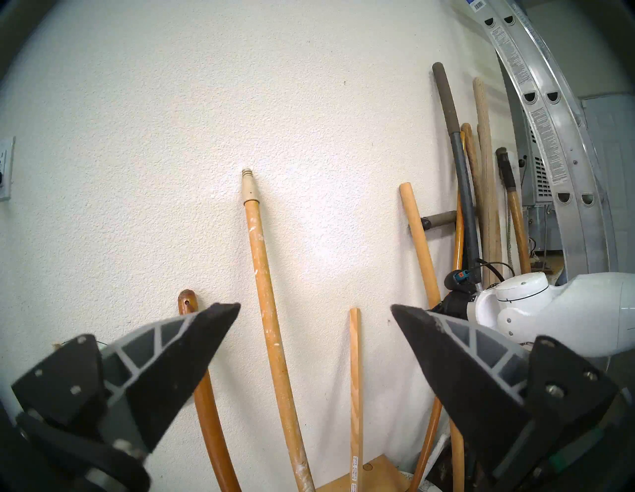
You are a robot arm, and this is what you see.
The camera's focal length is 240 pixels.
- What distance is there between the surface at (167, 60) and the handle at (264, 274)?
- about 43.1 centimeters
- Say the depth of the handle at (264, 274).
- about 37.4 centimeters
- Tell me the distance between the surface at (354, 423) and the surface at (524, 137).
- about 151.8 centimeters
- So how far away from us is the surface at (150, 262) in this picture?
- about 38.3 centimeters
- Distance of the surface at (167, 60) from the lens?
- about 37.1 centimeters
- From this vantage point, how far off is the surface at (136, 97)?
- about 35.4 centimeters
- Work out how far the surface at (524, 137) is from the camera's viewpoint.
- about 107.3 centimeters
